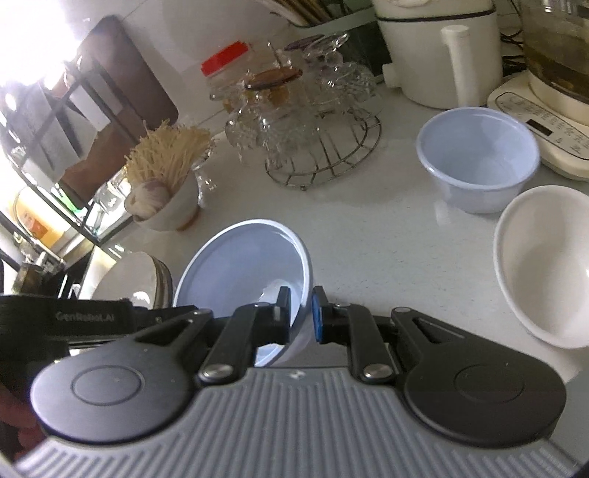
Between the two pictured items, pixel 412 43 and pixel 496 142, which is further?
pixel 412 43

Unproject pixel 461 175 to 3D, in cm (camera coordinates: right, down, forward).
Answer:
(16.2, -5.1, 23.5)

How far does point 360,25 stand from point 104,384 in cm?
47.6

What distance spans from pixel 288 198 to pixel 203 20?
0.388 meters

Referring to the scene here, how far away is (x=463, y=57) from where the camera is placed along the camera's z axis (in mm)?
190

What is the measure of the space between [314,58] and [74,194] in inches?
24.55

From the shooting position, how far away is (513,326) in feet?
0.463

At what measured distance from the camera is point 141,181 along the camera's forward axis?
361 millimetres

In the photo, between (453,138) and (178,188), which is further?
(178,188)

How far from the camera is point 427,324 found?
78 mm

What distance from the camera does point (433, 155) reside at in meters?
0.233

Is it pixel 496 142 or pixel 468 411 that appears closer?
pixel 468 411

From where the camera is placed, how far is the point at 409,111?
13.01 inches

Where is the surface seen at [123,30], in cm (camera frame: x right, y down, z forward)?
(-34.1, -38.1, 34.1)

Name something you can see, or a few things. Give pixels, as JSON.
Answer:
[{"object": "white bowl", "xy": [544, 268]}]

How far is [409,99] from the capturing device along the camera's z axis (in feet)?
1.142

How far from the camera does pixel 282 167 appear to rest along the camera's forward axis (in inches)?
14.29

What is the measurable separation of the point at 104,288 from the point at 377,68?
0.547 metres
